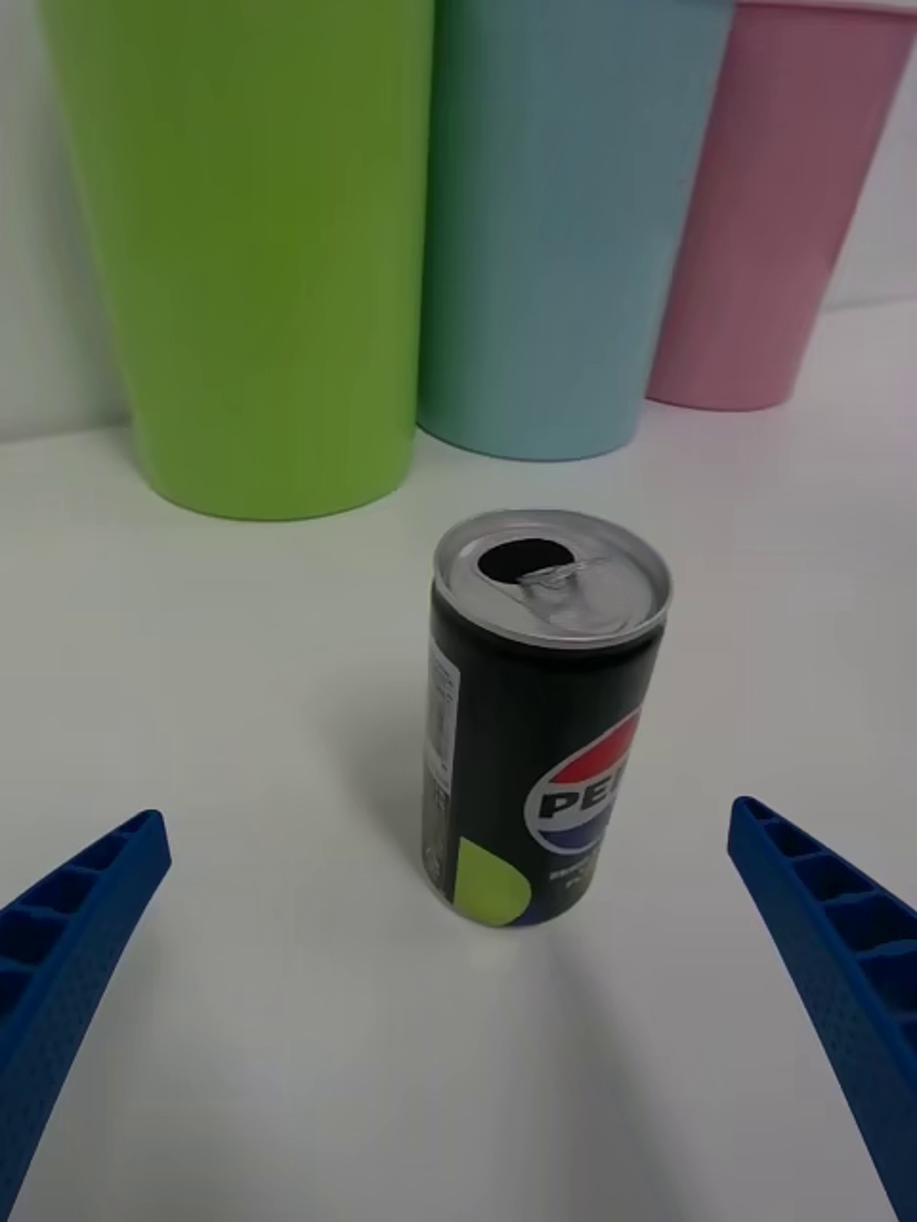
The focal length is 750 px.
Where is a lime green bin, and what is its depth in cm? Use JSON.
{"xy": [256, 222], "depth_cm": 29.3}
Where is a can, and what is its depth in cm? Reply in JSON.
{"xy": [543, 659], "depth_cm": 14.7}
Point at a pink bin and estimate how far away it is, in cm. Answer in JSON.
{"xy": [793, 128], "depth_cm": 42.1}
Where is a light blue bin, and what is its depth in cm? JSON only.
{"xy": [562, 176], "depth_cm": 35.4}
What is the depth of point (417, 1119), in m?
0.17
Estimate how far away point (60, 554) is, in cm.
34.3
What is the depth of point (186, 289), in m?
0.31
